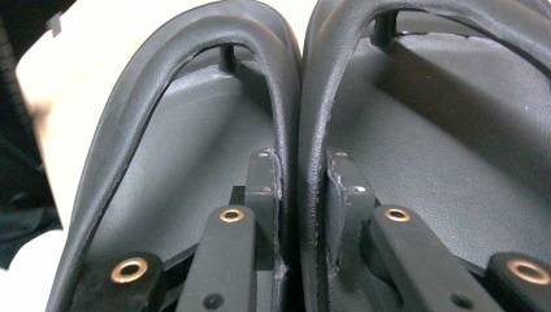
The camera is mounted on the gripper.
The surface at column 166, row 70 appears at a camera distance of 132 mm.
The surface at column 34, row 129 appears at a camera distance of 290 mm.
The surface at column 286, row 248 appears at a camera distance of 91 mm.
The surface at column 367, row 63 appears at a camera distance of 188 mm.
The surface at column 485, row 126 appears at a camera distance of 165 mm.
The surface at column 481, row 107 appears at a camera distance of 169 mm.
